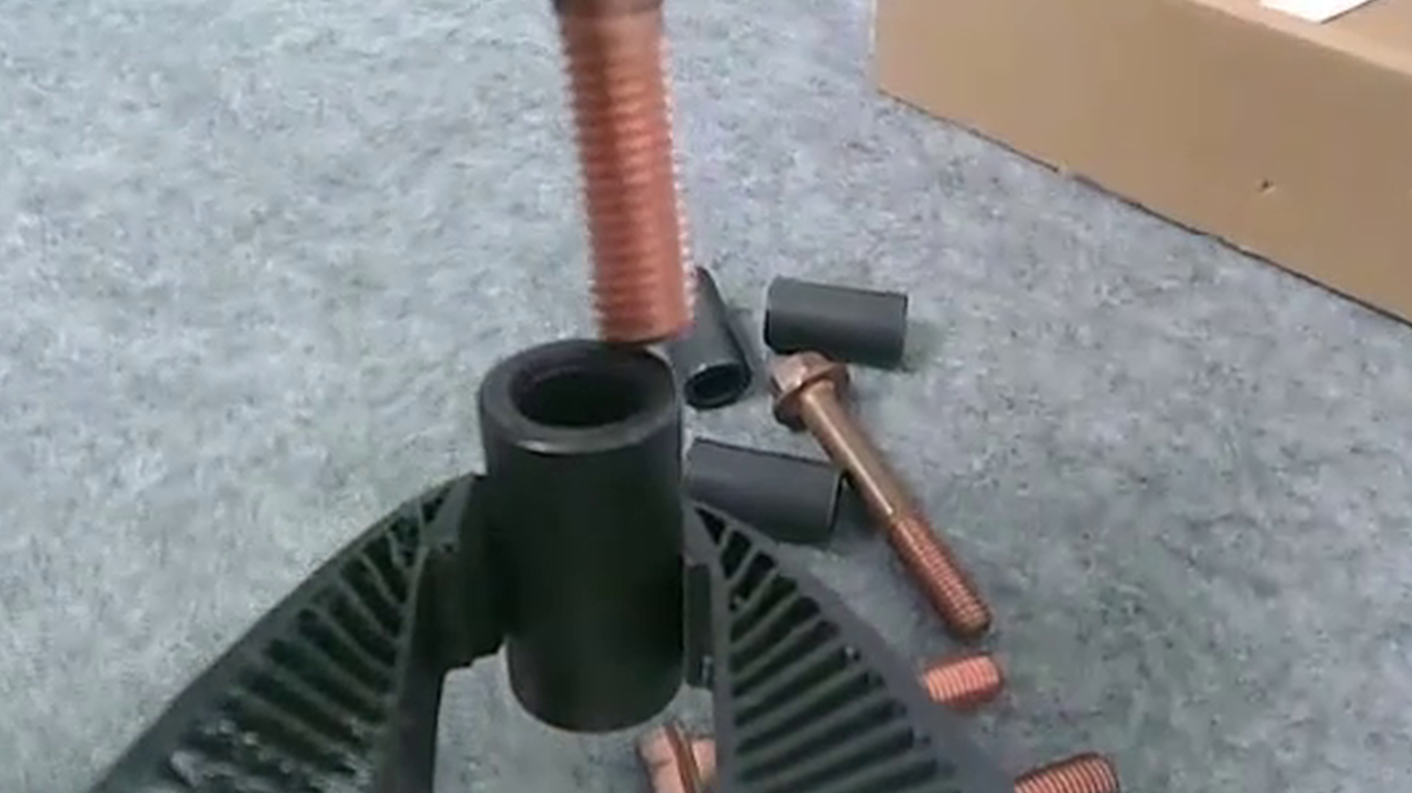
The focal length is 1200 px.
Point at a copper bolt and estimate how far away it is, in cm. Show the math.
Pixel: (810, 385)
Edge pixels: (789, 355), (954, 633)
Apparent span = √((954 - 789)² + (633 - 355)²) = 323 px
Real span ≈ 7.3 cm
Depth = focal length × real span / apparent span = 1200 × 7.3 / 323 = 27.1 cm
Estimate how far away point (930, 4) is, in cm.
33.8
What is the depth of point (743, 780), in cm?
9.1
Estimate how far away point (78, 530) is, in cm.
28.4
